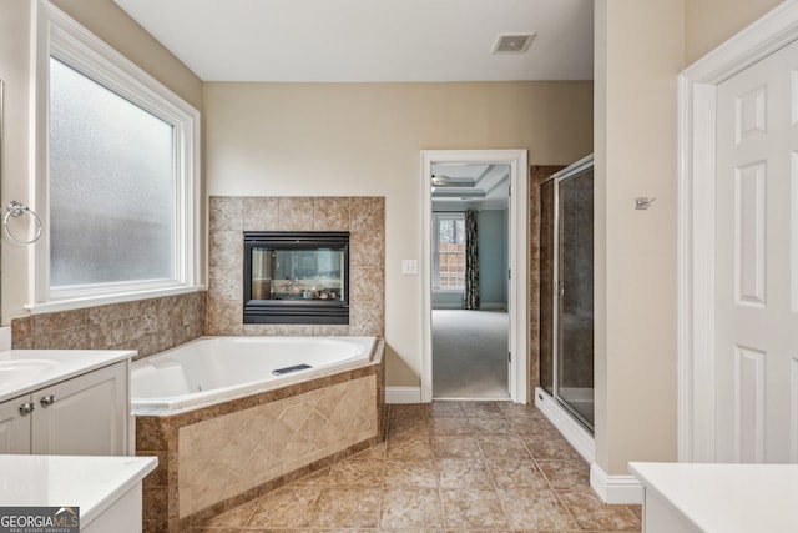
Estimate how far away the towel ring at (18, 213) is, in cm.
167.8
